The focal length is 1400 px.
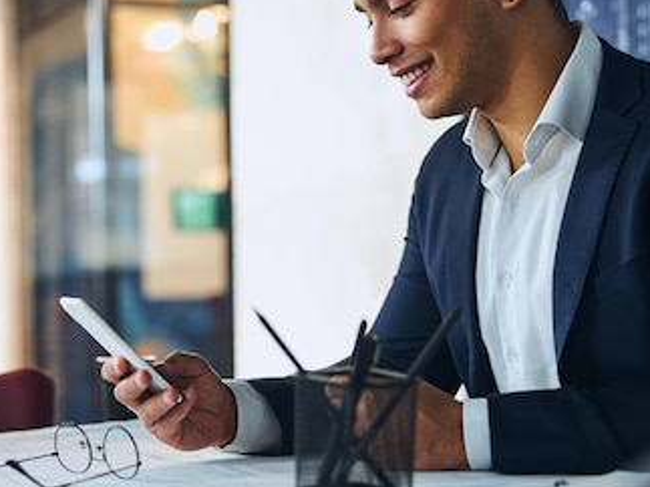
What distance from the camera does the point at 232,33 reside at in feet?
15.3

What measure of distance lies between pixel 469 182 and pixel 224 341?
631 centimetres

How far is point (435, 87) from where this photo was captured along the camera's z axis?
6.89ft

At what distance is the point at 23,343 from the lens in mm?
7965

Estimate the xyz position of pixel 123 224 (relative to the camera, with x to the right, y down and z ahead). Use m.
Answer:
(-1.20, -0.11, 8.31)

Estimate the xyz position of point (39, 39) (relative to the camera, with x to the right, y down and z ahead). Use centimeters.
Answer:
(-167, -119, 811)

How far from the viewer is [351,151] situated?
13.0 ft

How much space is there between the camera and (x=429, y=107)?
2.13 m

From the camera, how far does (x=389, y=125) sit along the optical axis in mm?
3795

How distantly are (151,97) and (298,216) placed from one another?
4552 mm

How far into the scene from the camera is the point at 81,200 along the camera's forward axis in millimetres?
8121

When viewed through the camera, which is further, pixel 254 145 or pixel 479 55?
pixel 254 145

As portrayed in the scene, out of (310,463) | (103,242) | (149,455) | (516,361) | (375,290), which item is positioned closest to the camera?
(310,463)

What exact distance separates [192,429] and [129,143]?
7040mm

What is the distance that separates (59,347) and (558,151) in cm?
624

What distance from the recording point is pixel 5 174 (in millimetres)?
8022

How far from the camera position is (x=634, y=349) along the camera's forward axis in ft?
5.86

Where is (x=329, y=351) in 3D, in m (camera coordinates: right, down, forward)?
(0.01, 0.31, 4.07)

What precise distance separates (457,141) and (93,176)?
618 cm

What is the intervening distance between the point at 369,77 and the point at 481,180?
1.91 meters

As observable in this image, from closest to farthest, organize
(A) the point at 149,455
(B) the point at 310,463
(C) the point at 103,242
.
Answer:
(B) the point at 310,463 → (A) the point at 149,455 → (C) the point at 103,242

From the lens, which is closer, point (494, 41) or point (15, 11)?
point (494, 41)
